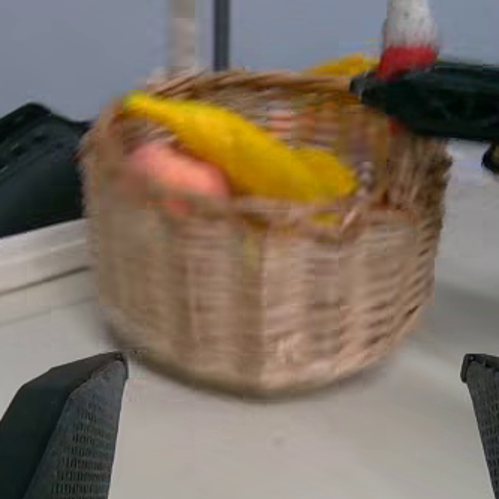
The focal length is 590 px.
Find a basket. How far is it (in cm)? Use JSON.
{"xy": [248, 295], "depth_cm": 25.5}
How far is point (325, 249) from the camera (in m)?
0.245
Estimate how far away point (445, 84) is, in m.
0.234
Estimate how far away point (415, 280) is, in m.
0.294
